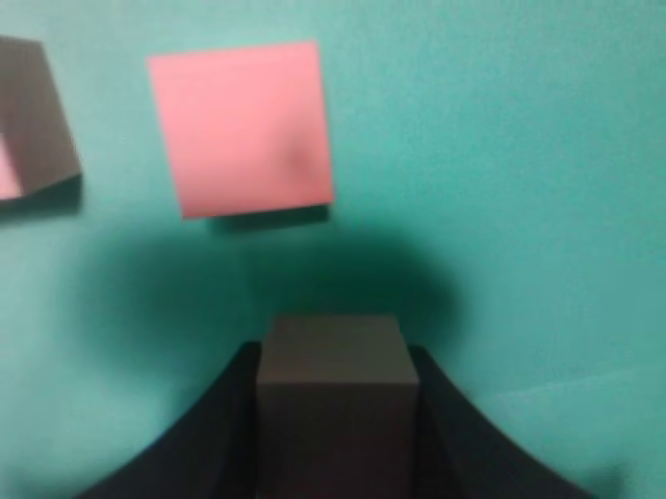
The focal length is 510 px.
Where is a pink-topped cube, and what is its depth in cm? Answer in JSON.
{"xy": [241, 127], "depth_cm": 10.1}
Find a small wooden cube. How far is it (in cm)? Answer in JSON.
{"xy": [338, 359], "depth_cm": 10.5}
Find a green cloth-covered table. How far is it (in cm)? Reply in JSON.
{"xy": [519, 207], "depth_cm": 14.2}
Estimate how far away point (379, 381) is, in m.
0.097
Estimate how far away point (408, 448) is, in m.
0.100
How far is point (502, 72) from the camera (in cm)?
13.2
